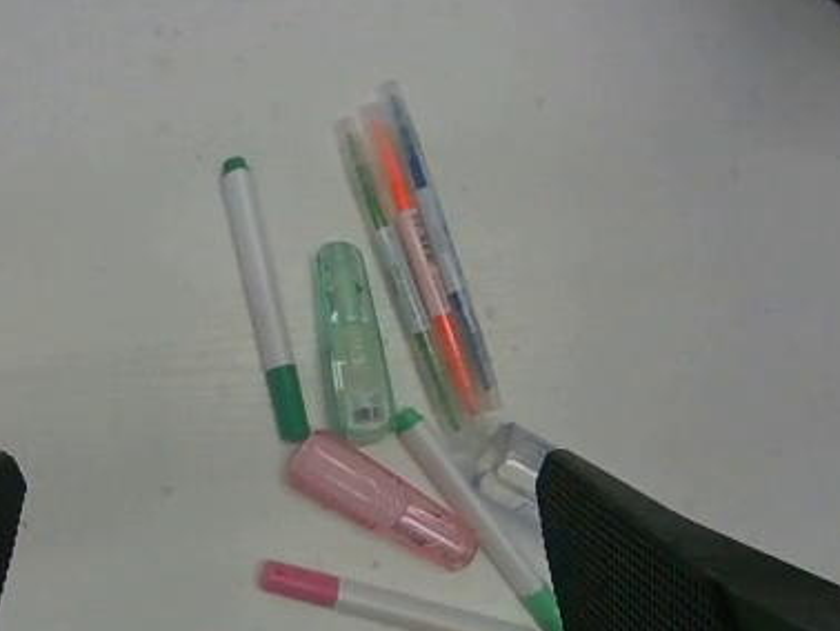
Need to move the gripper toward the shiny cube at 514,469 — which way sideways should it go? Answer in JSON. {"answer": "right"}
Given that the shiny cube at 514,469 won't move, must the green case at 352,336 go left or right to reach it? Answer in JSON. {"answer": "right"}
Is the pink case at 381,498 to the right of the shiny cube at 514,469 or to the left of it, in the image? Answer in JSON. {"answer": "left"}
